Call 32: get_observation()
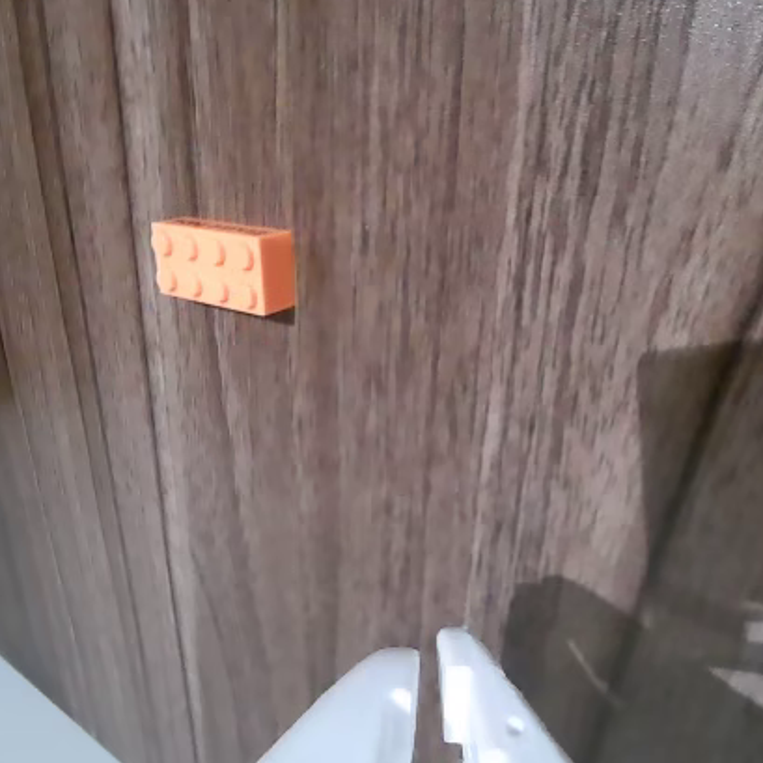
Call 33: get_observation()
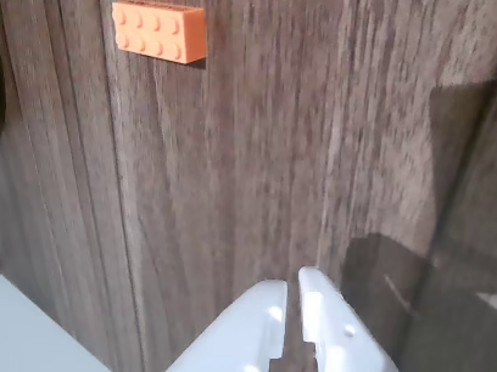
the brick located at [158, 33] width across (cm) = 1.8
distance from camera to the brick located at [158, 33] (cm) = 14.4
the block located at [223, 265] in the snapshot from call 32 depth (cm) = 14.3
